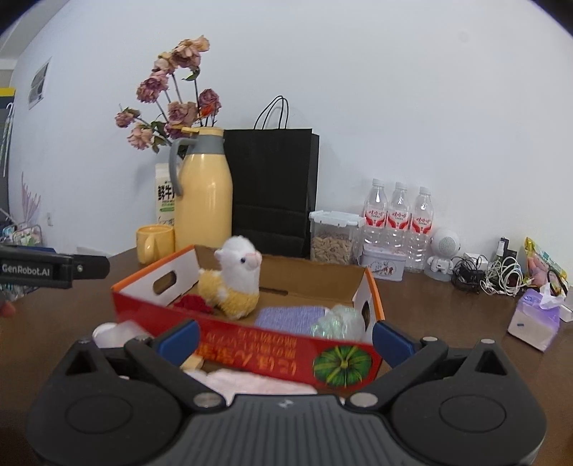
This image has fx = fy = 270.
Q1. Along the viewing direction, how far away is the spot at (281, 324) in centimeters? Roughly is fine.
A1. 36

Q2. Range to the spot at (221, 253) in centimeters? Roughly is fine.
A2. 36

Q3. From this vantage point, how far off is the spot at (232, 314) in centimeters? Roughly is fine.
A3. 37

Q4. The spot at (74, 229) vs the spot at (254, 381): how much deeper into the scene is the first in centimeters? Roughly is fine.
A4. 83

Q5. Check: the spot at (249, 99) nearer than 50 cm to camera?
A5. Nope.

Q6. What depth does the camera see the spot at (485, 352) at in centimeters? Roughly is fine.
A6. 7

